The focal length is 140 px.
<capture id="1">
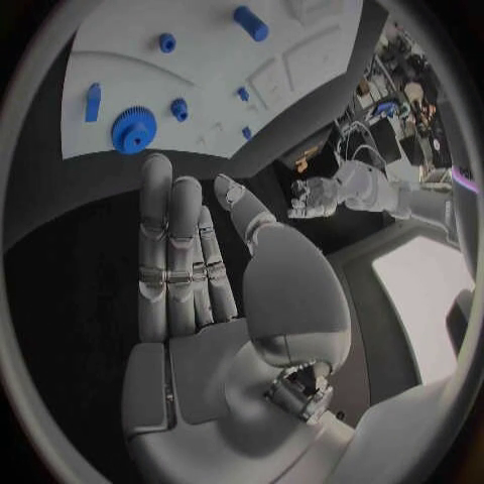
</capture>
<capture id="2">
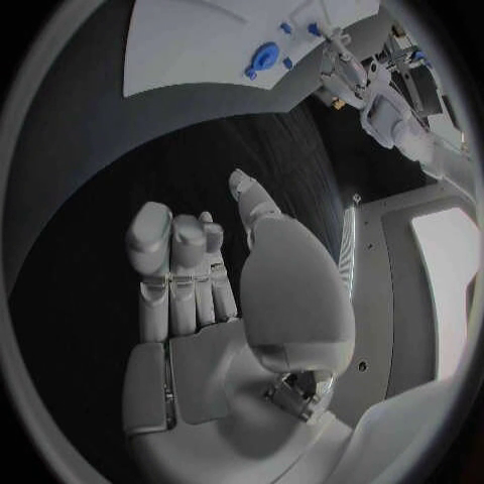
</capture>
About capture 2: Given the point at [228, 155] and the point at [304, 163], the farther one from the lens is the point at [304, 163].
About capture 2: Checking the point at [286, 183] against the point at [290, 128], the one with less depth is the point at [286, 183].
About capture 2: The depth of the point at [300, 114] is 163.3 centimeters.
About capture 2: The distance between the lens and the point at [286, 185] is 113.1 centimeters.
